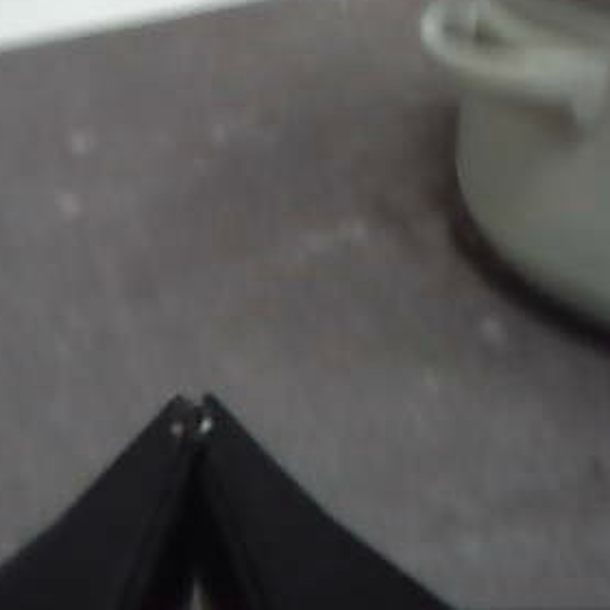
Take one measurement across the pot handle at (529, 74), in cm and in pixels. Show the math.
Physical span ~ 6.8 cm
Endpoints: (422, 22), (600, 109)
Span in pixels = sqrt((600 - 422)**2 + (109 - 22)**2) = 198 px
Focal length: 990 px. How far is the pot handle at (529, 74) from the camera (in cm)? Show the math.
Distance = focal length * physical span / span in pixels = 990 * 6.8 / 198 = 34.0 cm
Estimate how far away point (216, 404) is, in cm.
36.3
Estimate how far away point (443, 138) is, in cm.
53.1
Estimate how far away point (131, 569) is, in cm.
8.6
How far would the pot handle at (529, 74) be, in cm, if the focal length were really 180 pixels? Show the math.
Distance = focal length * physical span / span in pixels = 180 * 6.8 / 198 = 6.2 cm
